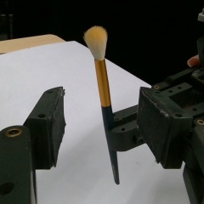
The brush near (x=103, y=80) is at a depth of 12.0 cm.
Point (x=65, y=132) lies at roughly 30.8 cm from the camera.
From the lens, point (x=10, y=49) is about 48.4 cm away.
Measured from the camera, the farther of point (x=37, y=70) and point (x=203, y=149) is point (x=37, y=70).
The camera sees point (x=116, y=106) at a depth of 40.7 cm.
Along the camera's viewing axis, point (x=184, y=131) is 8.0 cm out.
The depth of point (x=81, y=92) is 40.9 cm.
